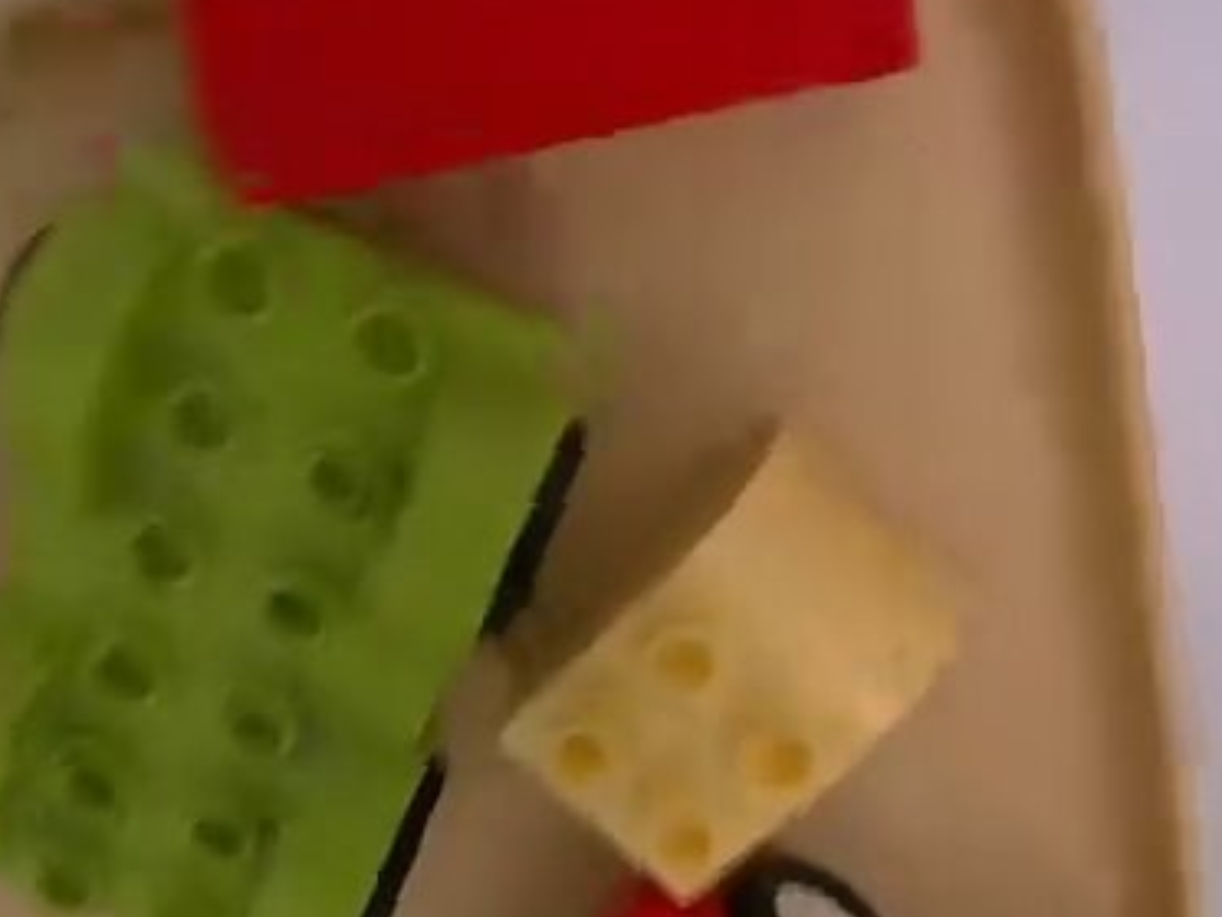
the yellow block at pixel (737, 668) length estimate:
0.05 m
the yellow block at pixel (737, 668) physical width:
0.03 m
depth to the tan tray at pixel (1131, 478):
0.15 m
